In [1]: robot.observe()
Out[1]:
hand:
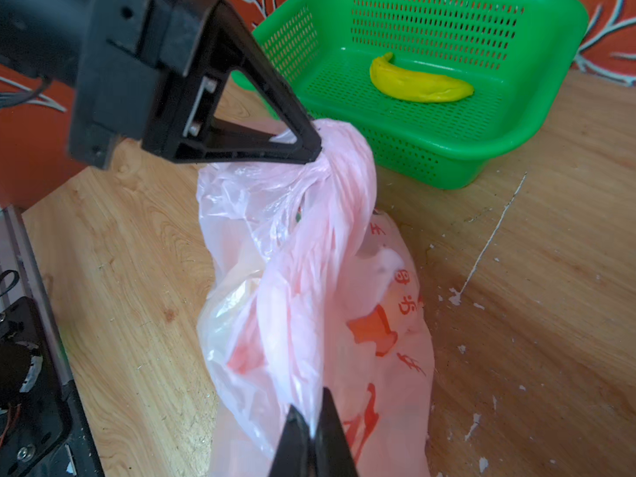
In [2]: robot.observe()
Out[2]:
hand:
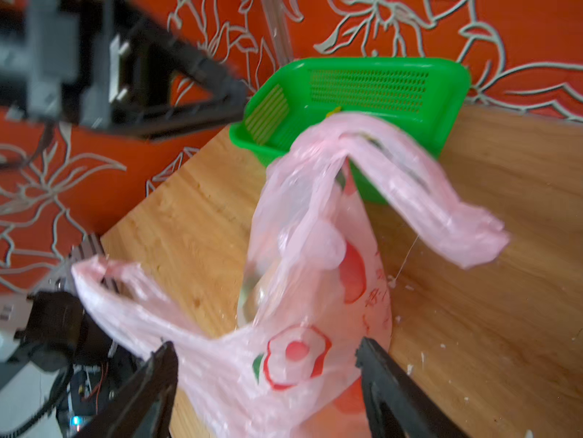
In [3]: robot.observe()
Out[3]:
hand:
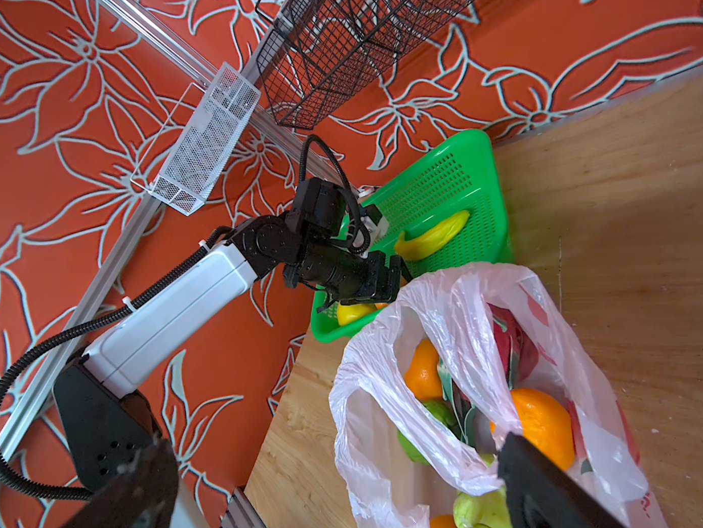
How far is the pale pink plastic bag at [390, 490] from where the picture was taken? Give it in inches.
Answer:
12.7 inches
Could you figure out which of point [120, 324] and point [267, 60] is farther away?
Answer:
Point [267, 60]
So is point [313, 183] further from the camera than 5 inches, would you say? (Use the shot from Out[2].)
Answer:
Yes
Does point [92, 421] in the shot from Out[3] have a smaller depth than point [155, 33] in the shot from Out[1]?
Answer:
No
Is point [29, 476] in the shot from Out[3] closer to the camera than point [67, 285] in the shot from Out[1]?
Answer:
No
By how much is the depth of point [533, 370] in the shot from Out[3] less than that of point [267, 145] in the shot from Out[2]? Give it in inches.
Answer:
7.0 inches
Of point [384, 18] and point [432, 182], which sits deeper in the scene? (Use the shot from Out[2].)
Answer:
Point [384, 18]
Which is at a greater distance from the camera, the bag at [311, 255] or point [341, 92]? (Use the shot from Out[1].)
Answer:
Point [341, 92]
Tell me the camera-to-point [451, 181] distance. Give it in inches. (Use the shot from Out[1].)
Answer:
12.8 inches
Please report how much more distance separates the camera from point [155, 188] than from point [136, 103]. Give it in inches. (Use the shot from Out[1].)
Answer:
13.6 inches
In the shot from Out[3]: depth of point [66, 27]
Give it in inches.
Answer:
24.1 inches
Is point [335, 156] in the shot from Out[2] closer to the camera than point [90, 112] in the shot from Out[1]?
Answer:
No
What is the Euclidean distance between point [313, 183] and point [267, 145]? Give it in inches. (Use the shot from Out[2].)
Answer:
15.4 inches
